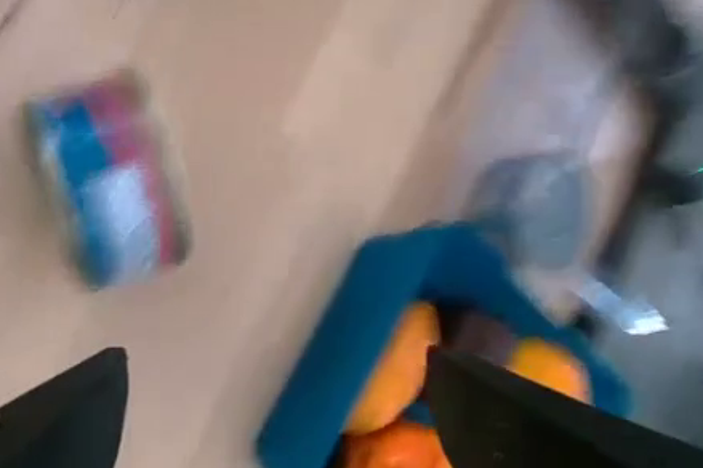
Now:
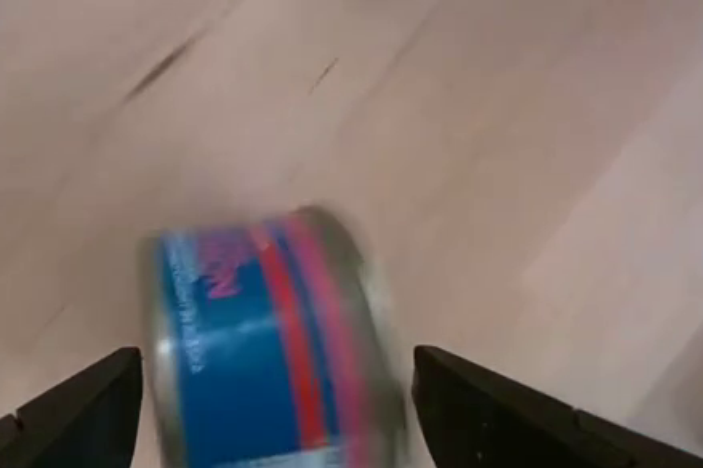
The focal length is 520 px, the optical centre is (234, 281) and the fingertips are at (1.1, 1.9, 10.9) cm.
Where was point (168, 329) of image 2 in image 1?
[50, 135]
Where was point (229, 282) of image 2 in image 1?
[77, 113]
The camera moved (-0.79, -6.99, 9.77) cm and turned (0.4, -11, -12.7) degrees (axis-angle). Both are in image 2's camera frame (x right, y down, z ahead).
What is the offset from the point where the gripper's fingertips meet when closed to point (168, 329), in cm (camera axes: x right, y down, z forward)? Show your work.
Same point in image 1: (50, 135)
Lens distortion: small
Without the rotation = (50, 135) rotated by (-0.4, 11, 12.7) degrees = (190, 120)
Parallax in y = 120 - 329 = -209 px
Pixels from centre = 120 - 281 = -161 px
Depth = (focal length * move down - pixels from centre * move ahead) / parallax = (520 * (-6.99) - (-161) * 9.77) / (-209) = (-3634.8 - (-1572.97)) / (-209) = -2061.83 / (-209) = 9.9 cm
Right of the camera = (x - centre x) * depth / focal length = (168 - 234) * 9.9 / 520 = -1.3 cm
Down from the camera = (y - centre y) * depth / focal length = (329 - 281) * 9.9 / 520 = 0.9 cm
From the fingertips = (right, down, depth) - fingertips = (-1.3, 0.9, 9.9) - (1.1, 1.9, 10.9) = (-2.4, -1.0, -1.0) cm
Would the fingertips close on that exact spot? maybe
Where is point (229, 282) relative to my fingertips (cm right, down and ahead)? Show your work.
Same point in image 1: (77, 113)
Lens distortion: small
Without the rotation = (77, 113) rotated by (-0.4, 11, 12.7) degrees = (219, 104)
Parallax in y = 104 - 282 = -178 px
Pixels from centre = 104 - 281 = -177 px
Depth = (focal length * move down - pixels from centre * move ahead) / parallax = (520 * (-6.99) - (-177) * 9.77) / (-178) = (-3634.8 - (-1729.29)) / (-178) = -1905.51 / (-178) = 10.7 cm
Right of the camera = (x - centre x) * depth / focal length = (229 - 234) * 10.7 / 520 = -0.1 cm
Down from the camera = (y - centre y) * depth / focal length = (282 - 281) * 10.7 / 520 = 0.0 cm
From the fingertips = (right, down, depth) - fingertips = (-0.1, 0.0, 10.7) - (1.1, 1.9, 10.9) = (-1.2, -1.9, -0.2) cm
Would the fingertips close on that exact spot? maybe
